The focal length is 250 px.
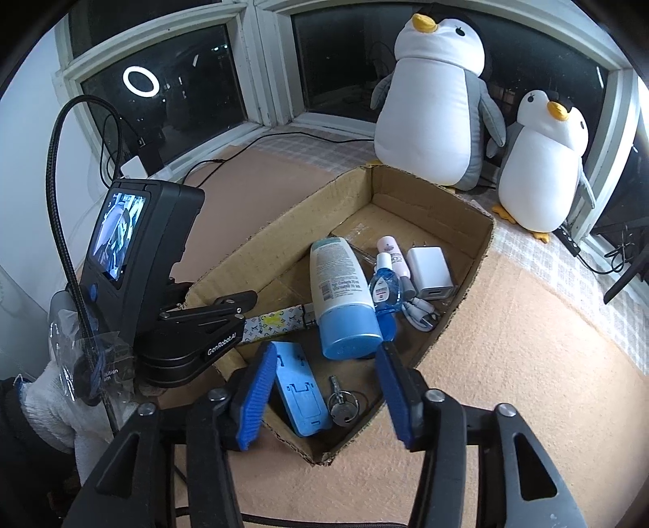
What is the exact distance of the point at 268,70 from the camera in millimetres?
433

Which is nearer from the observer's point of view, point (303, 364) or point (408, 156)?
point (303, 364)

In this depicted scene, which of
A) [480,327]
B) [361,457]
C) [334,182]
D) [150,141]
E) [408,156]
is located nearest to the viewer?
[361,457]

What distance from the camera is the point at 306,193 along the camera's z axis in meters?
0.35

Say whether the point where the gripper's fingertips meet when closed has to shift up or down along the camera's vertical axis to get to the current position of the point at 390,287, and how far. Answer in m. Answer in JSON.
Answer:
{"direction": "up", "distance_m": 0.032}

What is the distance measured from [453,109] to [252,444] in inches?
16.62

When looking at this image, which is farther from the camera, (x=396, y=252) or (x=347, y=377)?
(x=396, y=252)

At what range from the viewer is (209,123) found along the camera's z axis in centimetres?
47.9

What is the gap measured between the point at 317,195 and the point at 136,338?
0.21 m

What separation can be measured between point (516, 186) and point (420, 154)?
0.467 ft

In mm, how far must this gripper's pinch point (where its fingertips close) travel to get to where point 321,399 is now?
73

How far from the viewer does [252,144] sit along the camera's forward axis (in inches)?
19.66

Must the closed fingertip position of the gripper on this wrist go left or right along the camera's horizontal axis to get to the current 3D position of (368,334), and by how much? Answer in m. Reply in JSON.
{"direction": "right", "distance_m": 0.027}

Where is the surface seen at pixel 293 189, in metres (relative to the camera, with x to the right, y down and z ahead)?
(-0.049, -0.140, 0.361)

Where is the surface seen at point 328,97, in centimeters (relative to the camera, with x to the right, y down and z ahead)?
(0.6, -44.1, 48.1)

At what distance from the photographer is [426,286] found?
0.675ft

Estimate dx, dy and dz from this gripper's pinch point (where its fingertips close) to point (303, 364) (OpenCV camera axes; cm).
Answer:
(-1.9, 2.9, 6.4)

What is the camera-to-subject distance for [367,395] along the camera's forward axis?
18.1 centimetres

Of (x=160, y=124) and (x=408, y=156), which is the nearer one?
(x=408, y=156)

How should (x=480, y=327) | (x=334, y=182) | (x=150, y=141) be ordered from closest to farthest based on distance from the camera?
(x=480, y=327) < (x=334, y=182) < (x=150, y=141)

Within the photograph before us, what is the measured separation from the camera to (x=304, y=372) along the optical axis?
0.613 ft

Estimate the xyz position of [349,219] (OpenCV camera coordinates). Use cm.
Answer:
(2.9, -7.7, 29.8)

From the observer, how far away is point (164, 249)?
0.323 feet

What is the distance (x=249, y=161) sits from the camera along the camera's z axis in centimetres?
44.6

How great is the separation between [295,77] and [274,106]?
0.10 meters

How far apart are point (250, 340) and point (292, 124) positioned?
0.57 meters

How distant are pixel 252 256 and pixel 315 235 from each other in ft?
0.26
